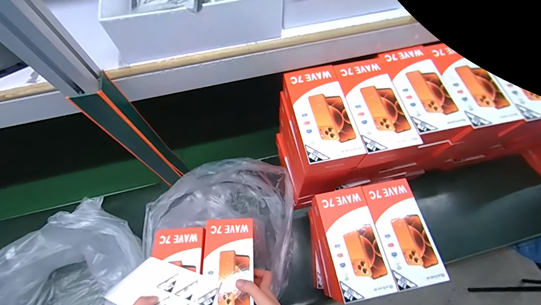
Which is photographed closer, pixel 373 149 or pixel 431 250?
pixel 373 149

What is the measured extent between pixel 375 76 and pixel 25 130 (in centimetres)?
100.9

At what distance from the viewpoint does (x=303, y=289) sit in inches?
23.68

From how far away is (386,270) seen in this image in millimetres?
423

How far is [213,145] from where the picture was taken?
76.2cm

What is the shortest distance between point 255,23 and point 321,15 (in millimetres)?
113

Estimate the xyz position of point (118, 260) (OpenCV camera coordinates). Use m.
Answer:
(-0.320, 0.228, 0.526)

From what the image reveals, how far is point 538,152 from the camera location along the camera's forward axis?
0.730 metres

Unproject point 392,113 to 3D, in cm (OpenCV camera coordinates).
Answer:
(20.3, -6.4, 41.6)

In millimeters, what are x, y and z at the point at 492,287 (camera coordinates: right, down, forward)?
(1166, 708, 1314)

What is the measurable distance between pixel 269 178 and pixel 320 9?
15.32 inches

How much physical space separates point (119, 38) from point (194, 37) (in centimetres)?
9.3

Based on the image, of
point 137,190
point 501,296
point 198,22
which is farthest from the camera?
point 501,296

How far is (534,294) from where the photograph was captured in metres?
1.345

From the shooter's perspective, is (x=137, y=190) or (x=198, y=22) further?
(x=137, y=190)

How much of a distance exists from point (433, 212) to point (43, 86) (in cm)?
90.3

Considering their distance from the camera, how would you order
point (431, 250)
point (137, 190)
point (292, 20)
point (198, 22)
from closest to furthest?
point (198, 22), point (292, 20), point (431, 250), point (137, 190)

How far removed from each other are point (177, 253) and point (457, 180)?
0.821m

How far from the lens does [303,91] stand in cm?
43.5

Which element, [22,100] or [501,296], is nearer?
[22,100]

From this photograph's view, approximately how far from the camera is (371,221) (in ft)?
1.488

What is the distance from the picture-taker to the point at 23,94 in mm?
348

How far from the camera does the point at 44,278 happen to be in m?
0.589
